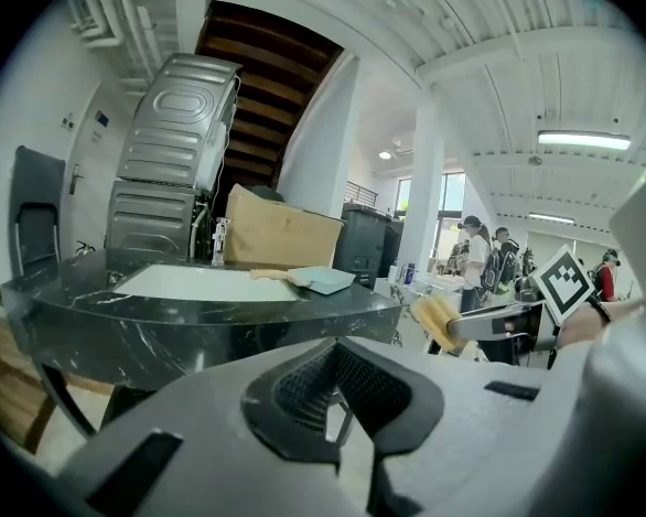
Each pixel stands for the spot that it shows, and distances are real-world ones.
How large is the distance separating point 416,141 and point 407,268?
4.525ft

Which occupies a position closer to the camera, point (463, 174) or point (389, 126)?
point (389, 126)

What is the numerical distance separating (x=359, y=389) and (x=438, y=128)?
7.008ft

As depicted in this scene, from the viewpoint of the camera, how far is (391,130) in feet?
8.46

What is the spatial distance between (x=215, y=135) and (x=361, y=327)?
48.99 inches

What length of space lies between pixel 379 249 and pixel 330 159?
915 millimetres

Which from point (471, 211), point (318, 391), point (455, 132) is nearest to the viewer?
point (318, 391)

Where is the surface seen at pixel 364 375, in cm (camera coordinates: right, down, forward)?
(2.1, 6.3, 7.7)

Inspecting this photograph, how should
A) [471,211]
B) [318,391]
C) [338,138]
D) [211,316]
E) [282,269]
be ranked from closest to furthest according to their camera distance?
[318,391] < [211,316] < [282,269] < [338,138] < [471,211]

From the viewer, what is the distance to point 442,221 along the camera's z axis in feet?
11.63

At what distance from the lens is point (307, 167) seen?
1524 millimetres

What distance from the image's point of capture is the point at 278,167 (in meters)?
2.21

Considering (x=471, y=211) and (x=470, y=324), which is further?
(x=471, y=211)

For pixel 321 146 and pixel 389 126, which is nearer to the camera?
pixel 321 146

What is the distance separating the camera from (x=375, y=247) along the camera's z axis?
1.50 metres

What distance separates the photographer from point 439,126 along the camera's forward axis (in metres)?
1.22

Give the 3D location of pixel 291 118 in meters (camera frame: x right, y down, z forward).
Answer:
(-0.384, -1.624, 1.590)

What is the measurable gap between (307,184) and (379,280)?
3.495 ft

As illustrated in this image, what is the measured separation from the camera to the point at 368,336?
41.5 cm

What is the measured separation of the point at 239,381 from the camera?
57 millimetres

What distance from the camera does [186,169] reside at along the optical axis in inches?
26.63

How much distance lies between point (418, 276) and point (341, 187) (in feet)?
3.42

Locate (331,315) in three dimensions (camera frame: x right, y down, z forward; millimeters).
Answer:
(17, 123, 346)
